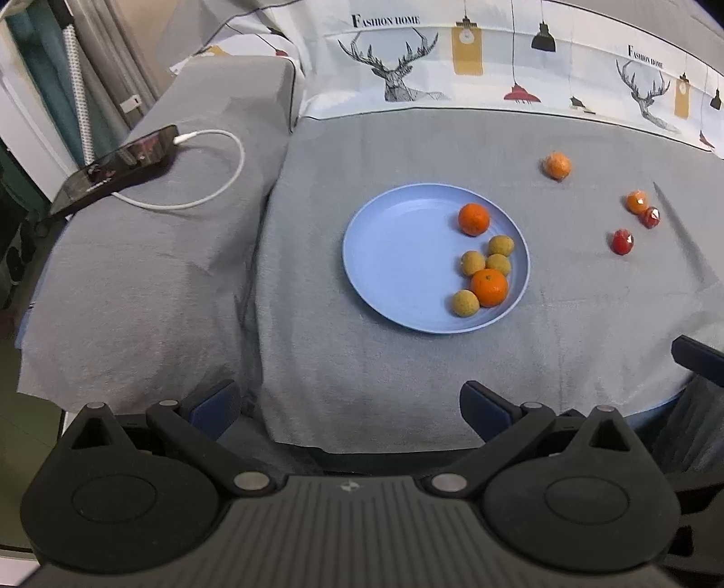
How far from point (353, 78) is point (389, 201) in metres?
0.368

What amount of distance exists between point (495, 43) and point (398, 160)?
37.3cm

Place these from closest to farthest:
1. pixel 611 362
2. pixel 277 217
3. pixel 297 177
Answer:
1. pixel 611 362
2. pixel 277 217
3. pixel 297 177

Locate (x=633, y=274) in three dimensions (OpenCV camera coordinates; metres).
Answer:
(0.350, -0.034, 0.311)

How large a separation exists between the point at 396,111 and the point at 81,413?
1.981ft

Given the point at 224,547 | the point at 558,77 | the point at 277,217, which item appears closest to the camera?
the point at 224,547

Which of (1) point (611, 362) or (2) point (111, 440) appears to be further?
(1) point (611, 362)

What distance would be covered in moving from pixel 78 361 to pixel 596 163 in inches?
27.09

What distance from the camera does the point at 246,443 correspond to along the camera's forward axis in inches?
9.87

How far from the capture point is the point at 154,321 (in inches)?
8.38

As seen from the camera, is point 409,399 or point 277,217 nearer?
point 409,399

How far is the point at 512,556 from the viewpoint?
3.8 centimetres

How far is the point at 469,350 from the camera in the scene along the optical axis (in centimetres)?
30.4

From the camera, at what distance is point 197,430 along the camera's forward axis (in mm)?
76

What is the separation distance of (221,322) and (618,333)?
0.399m

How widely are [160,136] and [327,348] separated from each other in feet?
0.898

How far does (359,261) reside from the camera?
35.3 cm

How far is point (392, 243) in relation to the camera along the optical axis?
36.7 cm

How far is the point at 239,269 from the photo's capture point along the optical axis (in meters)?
0.321

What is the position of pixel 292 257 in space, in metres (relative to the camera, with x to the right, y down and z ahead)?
(-0.068, -0.050, 0.367)

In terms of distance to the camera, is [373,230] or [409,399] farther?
[373,230]

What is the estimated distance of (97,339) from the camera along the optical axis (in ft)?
0.609

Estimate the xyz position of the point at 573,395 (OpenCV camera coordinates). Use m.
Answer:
(0.212, 0.090, 0.264)
